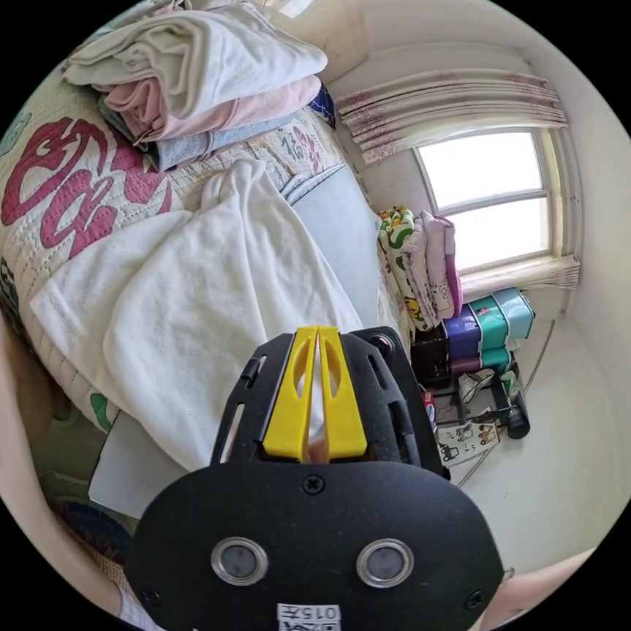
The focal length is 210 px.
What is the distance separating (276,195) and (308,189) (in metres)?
0.235

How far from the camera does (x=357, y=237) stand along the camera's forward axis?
29.53 inches

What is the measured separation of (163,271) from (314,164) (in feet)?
2.206

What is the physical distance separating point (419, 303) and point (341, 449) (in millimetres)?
1636

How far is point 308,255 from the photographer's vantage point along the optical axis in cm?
30.1

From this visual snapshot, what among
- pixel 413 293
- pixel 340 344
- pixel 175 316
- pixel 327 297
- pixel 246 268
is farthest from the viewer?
pixel 413 293

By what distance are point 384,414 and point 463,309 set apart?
7.931 feet

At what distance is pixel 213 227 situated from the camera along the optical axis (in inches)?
6.57

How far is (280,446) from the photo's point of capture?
0.193 feet

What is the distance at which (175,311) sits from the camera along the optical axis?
13.6 cm

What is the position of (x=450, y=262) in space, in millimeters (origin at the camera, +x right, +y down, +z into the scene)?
(954, -379, 1235)

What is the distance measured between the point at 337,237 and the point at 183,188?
404mm

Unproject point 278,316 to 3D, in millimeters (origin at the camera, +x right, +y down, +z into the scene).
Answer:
(-42, 2, 231)

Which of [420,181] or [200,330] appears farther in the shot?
[420,181]

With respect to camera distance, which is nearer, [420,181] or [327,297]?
[327,297]

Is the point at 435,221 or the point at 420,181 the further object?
the point at 420,181

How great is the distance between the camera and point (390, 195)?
1.645 meters

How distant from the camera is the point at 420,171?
144.2 centimetres

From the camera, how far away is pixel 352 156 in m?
1.460

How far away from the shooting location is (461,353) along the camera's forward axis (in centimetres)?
179.4

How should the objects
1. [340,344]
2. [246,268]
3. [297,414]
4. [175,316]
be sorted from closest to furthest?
[297,414] < [340,344] < [175,316] < [246,268]

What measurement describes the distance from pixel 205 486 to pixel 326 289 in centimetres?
30.0

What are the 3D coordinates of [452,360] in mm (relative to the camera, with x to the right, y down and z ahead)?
(1476, 467, 1869)
